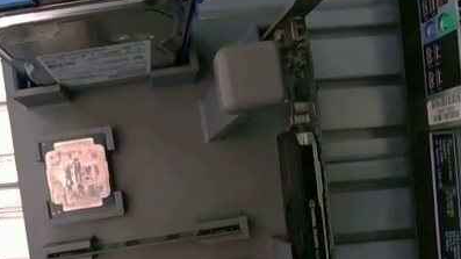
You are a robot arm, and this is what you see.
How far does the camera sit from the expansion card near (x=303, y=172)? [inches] About 10.6 in from the camera.
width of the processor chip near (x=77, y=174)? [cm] Around 4.4 cm, I'd say.
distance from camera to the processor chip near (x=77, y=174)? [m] Roughly 0.324 m.
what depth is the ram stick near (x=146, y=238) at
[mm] It's roughly 335 mm from the lens.
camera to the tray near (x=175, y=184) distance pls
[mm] Estimated at 338 mm.
